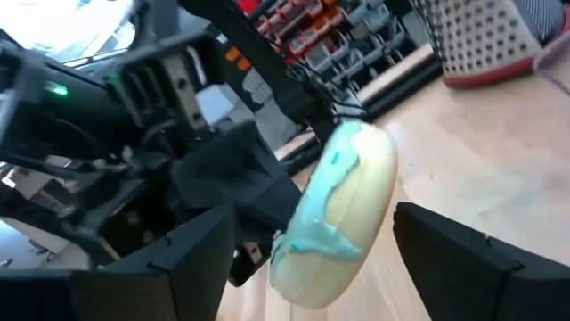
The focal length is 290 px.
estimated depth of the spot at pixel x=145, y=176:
0.174 metres
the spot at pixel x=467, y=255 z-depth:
0.068 metres
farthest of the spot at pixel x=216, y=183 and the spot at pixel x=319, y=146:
The spot at pixel x=319, y=146
